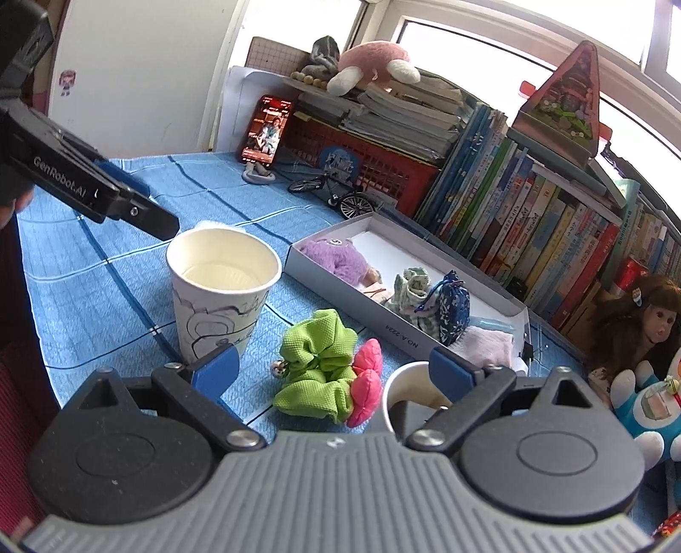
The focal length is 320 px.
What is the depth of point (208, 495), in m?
0.039
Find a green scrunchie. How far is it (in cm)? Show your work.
Position in the image: (318, 348)
Edges: (284, 359), (351, 368)
Size in the image = sqrt((351 - 284)^2 + (368 - 359)^2) = 68 px
Real size: about 5.0 cm
Distance from the camera = focal length * real size / size in the image = 320 * 5.0 / 68 = 23.5 cm
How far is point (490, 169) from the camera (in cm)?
50.7
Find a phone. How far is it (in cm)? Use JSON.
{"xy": [270, 116], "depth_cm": 61.4}
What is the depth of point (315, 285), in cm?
33.5
